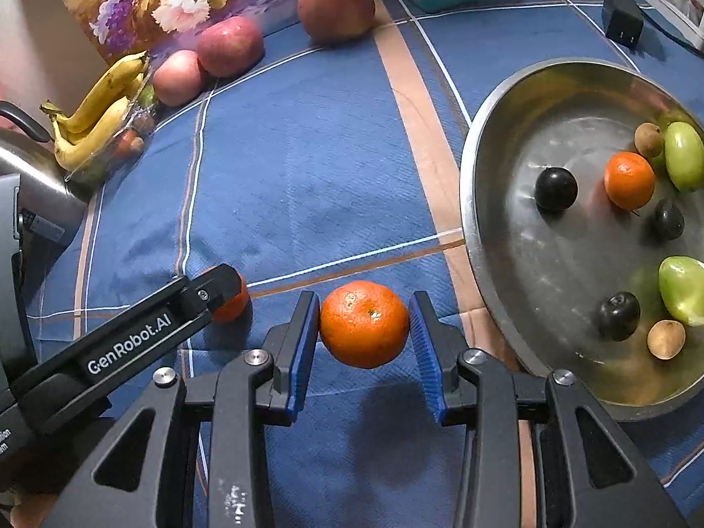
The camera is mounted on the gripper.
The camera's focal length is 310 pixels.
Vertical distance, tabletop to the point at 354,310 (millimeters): 62
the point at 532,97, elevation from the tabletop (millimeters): 20
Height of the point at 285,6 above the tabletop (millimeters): 25
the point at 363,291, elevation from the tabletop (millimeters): 58
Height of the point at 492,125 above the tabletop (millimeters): 28
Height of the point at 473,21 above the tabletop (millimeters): 0
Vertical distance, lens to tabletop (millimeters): 174
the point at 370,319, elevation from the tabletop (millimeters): 62
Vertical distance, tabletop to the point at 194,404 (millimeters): 113
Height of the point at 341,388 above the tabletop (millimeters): 0
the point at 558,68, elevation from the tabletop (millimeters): 29
